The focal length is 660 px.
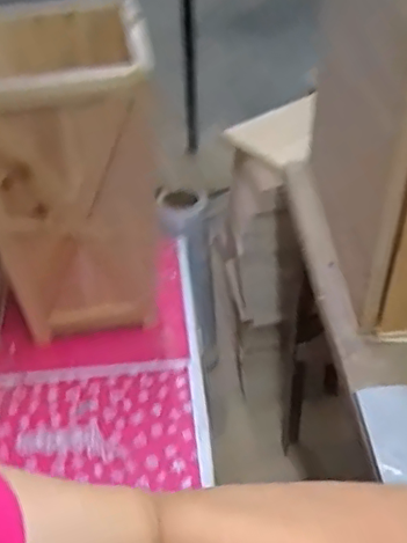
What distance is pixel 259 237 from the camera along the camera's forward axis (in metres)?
1.17

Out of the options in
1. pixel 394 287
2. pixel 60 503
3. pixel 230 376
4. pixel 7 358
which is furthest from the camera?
pixel 230 376

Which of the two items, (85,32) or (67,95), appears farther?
(85,32)

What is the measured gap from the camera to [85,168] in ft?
2.88

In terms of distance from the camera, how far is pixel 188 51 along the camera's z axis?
8.018 ft

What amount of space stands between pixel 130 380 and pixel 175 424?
12.1 centimetres

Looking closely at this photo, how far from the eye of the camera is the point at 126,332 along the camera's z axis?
107.7 centimetres

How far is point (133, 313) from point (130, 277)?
0.08m

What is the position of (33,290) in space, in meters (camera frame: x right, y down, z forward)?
(-0.264, 0.029, 1.020)

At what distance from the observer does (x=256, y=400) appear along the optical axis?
1338mm

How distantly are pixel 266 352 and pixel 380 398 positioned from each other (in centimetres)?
64.4

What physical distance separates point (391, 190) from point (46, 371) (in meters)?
0.62

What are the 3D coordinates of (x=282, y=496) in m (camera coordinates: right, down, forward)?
(0.039, 0.110, 0.318)

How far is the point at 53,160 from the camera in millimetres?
856

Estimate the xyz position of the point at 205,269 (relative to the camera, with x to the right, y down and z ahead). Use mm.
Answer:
(5, -4, 1397)

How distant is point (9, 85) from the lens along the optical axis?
0.77m

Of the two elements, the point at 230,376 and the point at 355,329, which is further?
the point at 230,376

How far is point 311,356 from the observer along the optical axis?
1.20m

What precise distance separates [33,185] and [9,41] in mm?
217

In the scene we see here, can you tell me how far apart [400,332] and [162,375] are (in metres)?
0.42

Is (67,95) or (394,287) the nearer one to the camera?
(394,287)

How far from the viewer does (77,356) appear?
105.6cm

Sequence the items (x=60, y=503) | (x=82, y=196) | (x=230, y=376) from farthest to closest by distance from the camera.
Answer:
(x=230, y=376), (x=82, y=196), (x=60, y=503)
